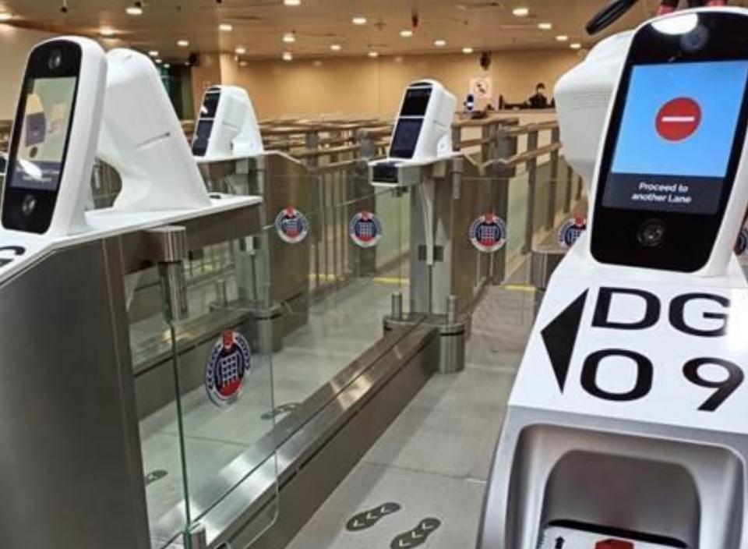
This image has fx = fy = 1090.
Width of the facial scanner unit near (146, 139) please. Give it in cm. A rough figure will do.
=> 22 centimeters
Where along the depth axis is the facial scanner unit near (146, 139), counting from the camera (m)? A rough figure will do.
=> 2.81 meters
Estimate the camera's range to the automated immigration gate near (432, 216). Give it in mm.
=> 4751 millimeters
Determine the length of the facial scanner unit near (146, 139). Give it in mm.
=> 434 millimeters
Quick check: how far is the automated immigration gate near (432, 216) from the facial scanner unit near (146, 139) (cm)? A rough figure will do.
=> 212 centimeters
